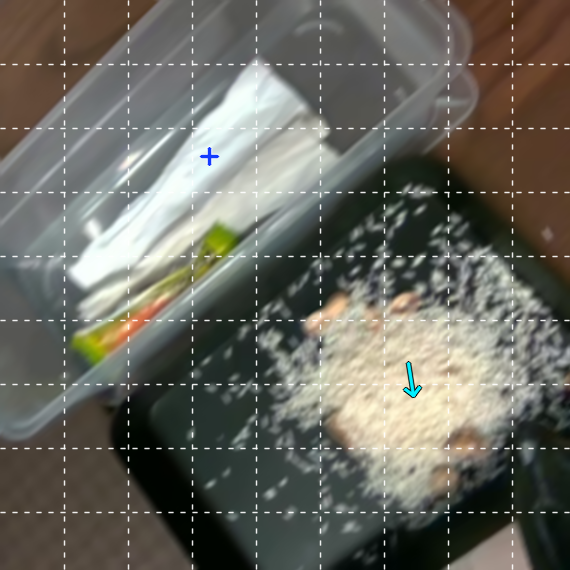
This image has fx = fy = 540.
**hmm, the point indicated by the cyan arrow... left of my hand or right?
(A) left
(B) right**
B

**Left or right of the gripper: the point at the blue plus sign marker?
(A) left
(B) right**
A

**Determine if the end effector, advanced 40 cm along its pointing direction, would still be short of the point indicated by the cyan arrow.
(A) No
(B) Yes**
A

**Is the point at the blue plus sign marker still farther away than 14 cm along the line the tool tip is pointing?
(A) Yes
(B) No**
A

